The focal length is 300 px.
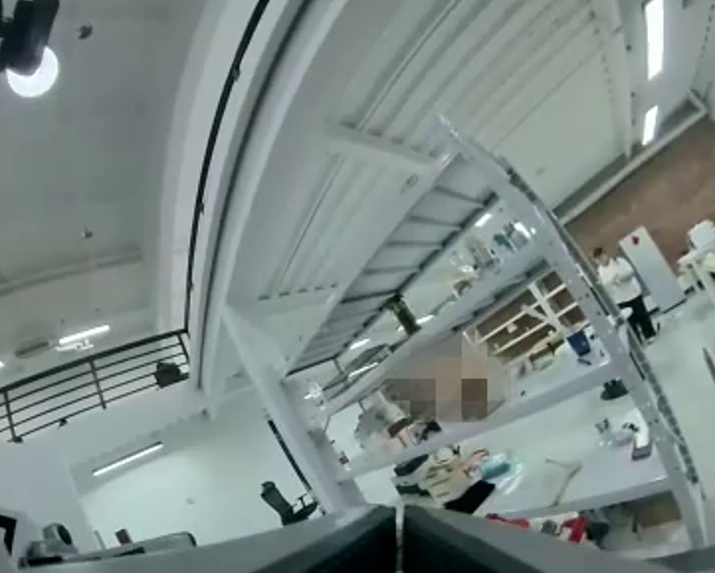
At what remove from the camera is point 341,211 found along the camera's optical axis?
272.5cm

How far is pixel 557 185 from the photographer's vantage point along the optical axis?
4.189 m

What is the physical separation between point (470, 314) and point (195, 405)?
14.493 feet

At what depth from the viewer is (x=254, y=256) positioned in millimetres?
2222

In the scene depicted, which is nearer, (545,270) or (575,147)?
(545,270)

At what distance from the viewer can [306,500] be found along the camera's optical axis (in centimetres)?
421.1

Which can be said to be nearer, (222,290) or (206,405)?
(222,290)

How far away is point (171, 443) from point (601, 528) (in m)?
6.030

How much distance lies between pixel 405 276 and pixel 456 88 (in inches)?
58.25

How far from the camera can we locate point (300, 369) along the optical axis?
7.404 ft

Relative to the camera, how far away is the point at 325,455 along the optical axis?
1.962m

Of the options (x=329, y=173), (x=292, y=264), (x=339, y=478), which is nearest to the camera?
(x=339, y=478)

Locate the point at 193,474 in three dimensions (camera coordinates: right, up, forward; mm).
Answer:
(-3008, -3079, 4288)

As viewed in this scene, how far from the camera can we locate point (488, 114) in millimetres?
2373

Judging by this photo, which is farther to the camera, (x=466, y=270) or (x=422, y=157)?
(x=422, y=157)

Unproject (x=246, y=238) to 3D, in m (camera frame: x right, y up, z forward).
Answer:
(-0.739, 0.332, 2.033)

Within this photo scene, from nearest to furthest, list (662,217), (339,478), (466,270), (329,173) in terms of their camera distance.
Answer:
(466,270) → (339,478) → (329,173) → (662,217)

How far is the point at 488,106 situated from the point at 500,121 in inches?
12.26

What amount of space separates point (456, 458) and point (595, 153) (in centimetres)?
478.6

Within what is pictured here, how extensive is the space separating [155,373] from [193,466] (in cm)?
181.2

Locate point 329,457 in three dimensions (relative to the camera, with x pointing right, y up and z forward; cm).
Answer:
(-23.5, -123.0, 195.9)

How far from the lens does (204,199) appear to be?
2989mm

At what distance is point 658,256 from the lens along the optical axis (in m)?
3.571
